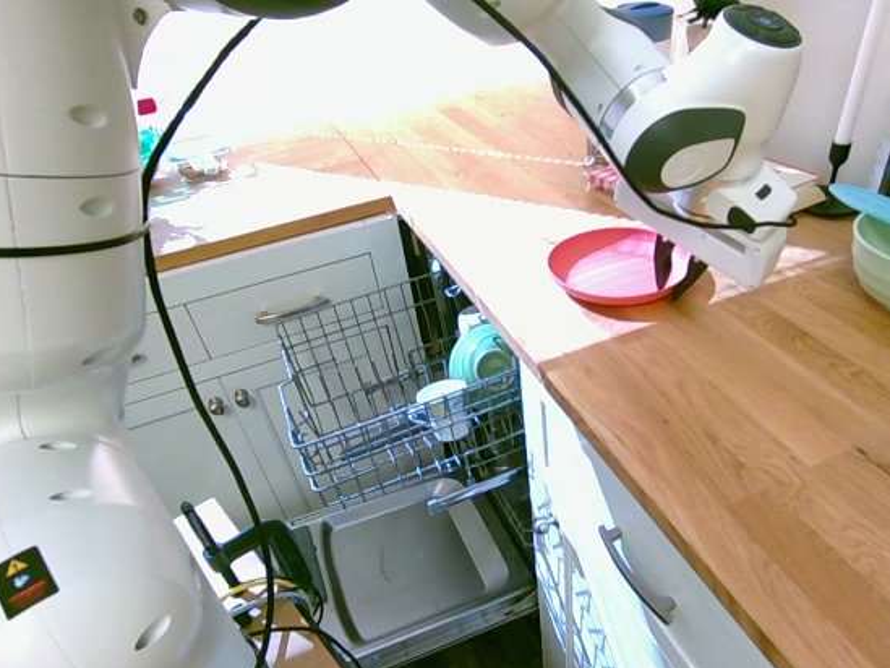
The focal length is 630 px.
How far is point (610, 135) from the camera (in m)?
0.547
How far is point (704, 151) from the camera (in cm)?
53.5
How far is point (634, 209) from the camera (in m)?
0.743
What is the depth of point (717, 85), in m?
0.514
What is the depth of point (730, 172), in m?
0.600
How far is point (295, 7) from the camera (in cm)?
24.3
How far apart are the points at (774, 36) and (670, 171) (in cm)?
12.4
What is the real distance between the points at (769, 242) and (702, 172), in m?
0.127
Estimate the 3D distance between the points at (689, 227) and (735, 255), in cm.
5.9
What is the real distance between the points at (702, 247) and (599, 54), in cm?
24.3
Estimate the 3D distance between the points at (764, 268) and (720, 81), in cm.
21.1
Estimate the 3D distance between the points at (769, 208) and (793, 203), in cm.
3.2
